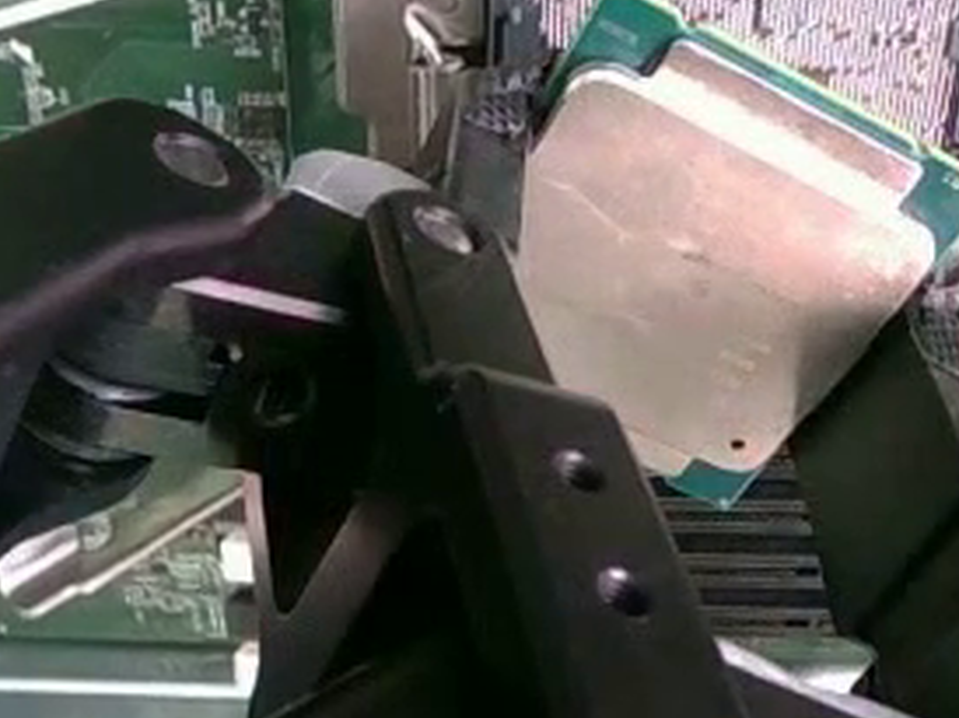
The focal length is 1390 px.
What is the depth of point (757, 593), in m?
0.209
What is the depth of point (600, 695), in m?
0.073
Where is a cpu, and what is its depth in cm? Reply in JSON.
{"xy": [722, 278], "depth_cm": 14.4}
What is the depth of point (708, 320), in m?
0.147
